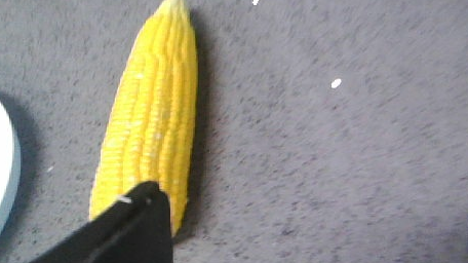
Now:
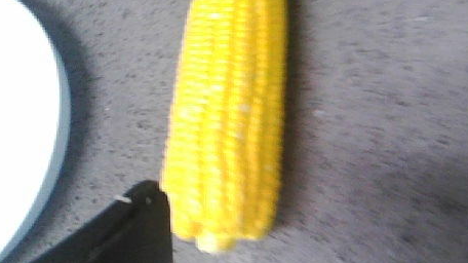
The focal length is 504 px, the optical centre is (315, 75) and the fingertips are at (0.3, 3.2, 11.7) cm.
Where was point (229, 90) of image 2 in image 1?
[147, 124]
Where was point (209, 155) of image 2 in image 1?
[128, 169]
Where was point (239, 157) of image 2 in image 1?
[151, 170]
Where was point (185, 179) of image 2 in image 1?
[108, 188]
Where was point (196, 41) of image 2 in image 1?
[124, 94]
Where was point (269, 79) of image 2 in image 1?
[179, 119]
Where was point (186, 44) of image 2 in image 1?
[116, 99]
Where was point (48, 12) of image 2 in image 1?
[9, 100]
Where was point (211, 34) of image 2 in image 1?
[136, 88]
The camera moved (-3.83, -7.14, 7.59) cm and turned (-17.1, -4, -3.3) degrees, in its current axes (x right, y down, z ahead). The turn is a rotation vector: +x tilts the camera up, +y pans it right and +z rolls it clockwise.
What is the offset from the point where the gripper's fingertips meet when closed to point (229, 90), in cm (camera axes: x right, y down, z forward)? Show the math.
Match in image 1: (147, 124)
Lens distortion: small
Without the rotation = (147, 124) rotated by (17.1, 4, 3.3) degrees = (185, -36)
Disparity in y = -36 - 90 = -126 px
Pixels from centre = -36 - 75 = -111 px
Depth = (focal length * move down - pixels from centre * move ahead) / disparity = (504 * (-7.14) - (-111) * 7.59) / (-126) = (-3598.56 - (-842.49)) / (-126) = -2756.07 / (-126) = 21.9 cm
Right of the camera = (x - centre x) * depth / focal length = (229 - 315) * 21.9 / 504 = -3.7 cm
Down from the camera = (y - centre y) * depth / focal length = (90 - 75) * 21.9 / 504 = 0.7 cm
Offset = (right, down, depth) - fingertips = (-3.7, 0.7, 21.9) - (0.3, 3.2, 11.7) = (-4.0, -2.5, 10.2) cm
Between the fingers? no
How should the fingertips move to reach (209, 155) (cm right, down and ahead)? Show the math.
Match in image 1: (128, 169)
Lens distortion: small
Without the rotation = (128, 169) rotated by (17.1, 4, 3.3) degrees = (168, 7)
Disparity in y = 7 - 155 = -148 px
Pixels from centre = 7 - 75 = -68 px
Depth = (focal length * move down - pixels from centre * move ahead) / disparity = (504 * (-7.14) - (-68) * 7.59) / (-148) = (-3598.56 - (-516.12)) / (-148) = -3082.44 / (-148) = 20.8 cm
Right of the camera = (x - centre x) * depth / focal length = (209 - 315) * 20.8 / 504 = -4.4 cm
Down from the camera = (y - centre y) * depth / focal length = (155 - 75) * 20.8 / 504 = 3.3 cm
Offset = (right, down, depth) - fingertips = (-4.4, 3.3, 20.8) - (0.3, 3.2, 11.7) = (-4.7, 0.1, 9.1) cm
Between the fingers? no
